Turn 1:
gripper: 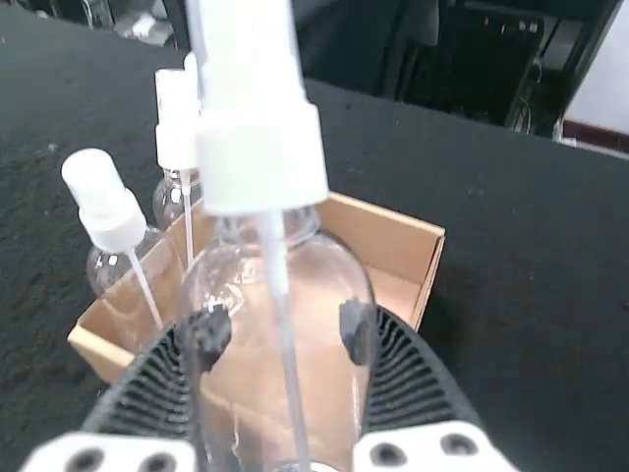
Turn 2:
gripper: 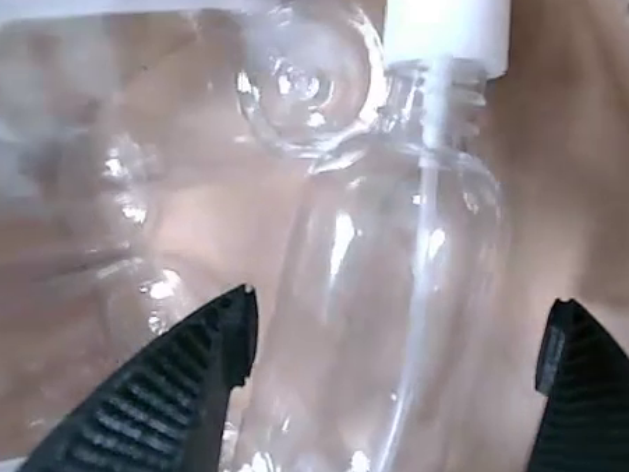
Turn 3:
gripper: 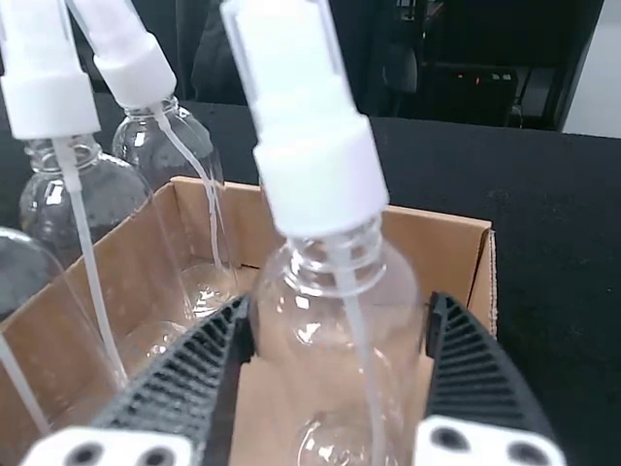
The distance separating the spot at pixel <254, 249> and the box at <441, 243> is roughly 3.9 inches.
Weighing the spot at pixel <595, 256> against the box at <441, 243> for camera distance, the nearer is the box at <441, 243>.
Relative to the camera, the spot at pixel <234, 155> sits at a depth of 13.3 inches.
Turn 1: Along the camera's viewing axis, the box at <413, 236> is 11.2 inches out.
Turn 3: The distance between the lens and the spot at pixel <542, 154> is 12.1 inches.
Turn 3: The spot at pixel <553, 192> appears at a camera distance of 10.8 inches.
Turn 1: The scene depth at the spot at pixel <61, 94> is 16.5 inches.
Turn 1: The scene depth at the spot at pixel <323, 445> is 4.1 inches.
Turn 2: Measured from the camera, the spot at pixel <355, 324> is 6.2 inches away.
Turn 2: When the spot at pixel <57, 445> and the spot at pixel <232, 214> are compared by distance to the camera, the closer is the spot at pixel <57, 445>.
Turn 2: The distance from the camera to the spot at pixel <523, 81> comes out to 5.2 inches.
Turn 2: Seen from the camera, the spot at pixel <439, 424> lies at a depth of 6.1 inches.
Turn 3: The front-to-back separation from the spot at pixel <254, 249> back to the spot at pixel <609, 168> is 2.0 inches.
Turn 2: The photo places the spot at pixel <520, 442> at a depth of 5.9 inches.
